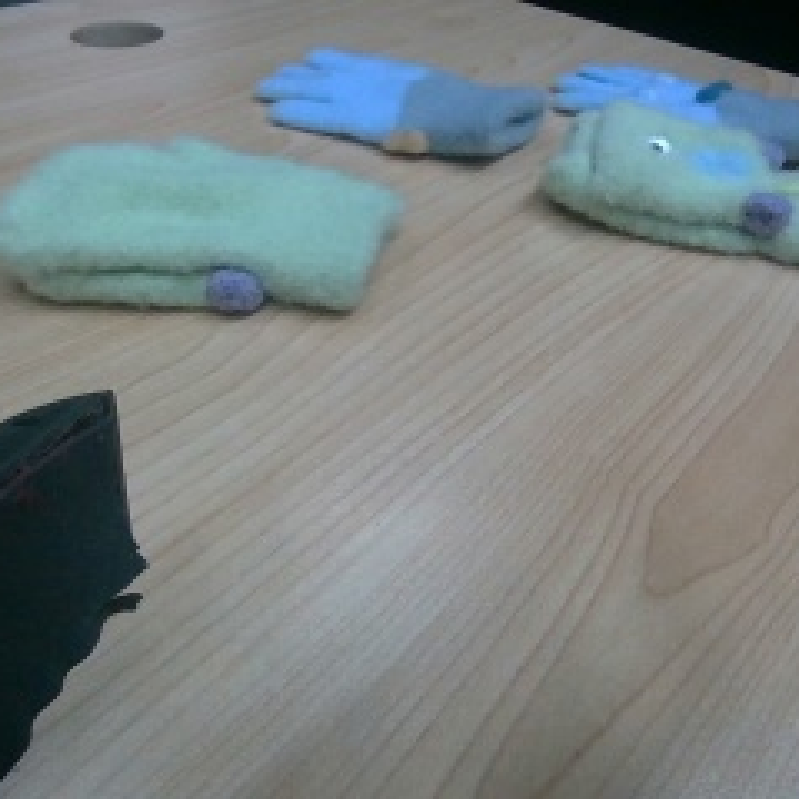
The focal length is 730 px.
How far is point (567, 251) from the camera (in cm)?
24.7
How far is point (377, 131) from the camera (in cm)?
29.6
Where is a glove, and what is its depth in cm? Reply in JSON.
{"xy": [404, 108], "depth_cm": 30.4}
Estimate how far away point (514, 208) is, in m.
0.268
